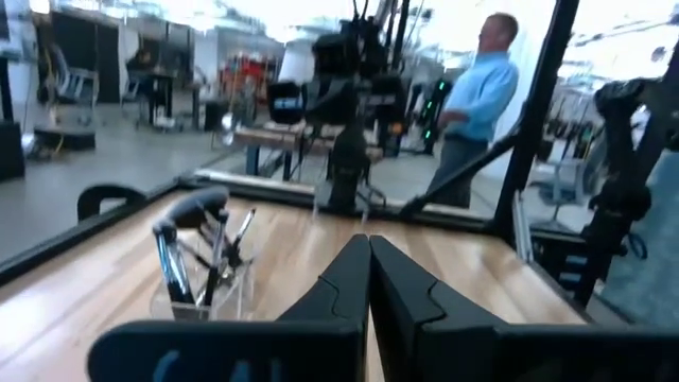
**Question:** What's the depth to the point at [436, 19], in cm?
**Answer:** 346.9 cm from the camera.

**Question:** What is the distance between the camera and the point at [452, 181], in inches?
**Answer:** 28.6 in from the camera.

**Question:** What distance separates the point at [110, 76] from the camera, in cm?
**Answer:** Close to 446.8 cm.

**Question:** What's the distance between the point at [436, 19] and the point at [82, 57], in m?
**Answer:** About 4.227 m apart.

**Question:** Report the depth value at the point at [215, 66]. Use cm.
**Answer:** Roughly 453.2 cm.

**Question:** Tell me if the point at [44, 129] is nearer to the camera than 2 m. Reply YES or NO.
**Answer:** NO

